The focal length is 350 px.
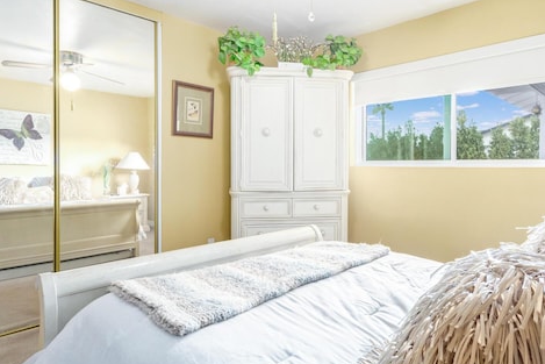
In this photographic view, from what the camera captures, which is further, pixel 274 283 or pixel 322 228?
pixel 322 228

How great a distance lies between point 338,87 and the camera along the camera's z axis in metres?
3.22

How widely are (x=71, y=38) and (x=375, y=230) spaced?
297cm

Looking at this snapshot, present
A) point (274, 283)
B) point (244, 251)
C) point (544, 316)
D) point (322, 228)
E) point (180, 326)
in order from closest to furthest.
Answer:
point (544, 316), point (180, 326), point (274, 283), point (244, 251), point (322, 228)

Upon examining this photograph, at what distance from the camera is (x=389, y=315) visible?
110 centimetres

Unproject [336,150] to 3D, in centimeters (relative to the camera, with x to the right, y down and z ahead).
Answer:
(60, -30, 322)

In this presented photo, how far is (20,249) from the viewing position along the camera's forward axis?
2.39 m

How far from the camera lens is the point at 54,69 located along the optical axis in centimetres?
245

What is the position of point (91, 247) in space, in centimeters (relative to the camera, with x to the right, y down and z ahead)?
(-138, 49, 267)

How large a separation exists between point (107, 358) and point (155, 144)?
2258 millimetres

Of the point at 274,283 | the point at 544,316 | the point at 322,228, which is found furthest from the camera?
the point at 322,228

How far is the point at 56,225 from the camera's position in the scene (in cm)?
250

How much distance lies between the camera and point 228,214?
11.6ft

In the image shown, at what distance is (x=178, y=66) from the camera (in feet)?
10.2

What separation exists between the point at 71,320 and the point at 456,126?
9.76 ft

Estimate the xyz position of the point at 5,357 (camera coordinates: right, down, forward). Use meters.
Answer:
(-1.54, 1.01, 2.05)

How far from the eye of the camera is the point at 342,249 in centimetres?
172

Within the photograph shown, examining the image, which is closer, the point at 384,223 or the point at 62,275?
the point at 62,275

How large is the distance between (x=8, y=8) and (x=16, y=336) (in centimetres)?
214

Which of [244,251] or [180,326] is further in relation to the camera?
[244,251]

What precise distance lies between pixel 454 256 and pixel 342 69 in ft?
6.45

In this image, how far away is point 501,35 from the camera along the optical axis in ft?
8.31

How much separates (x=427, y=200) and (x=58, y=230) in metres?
2.90
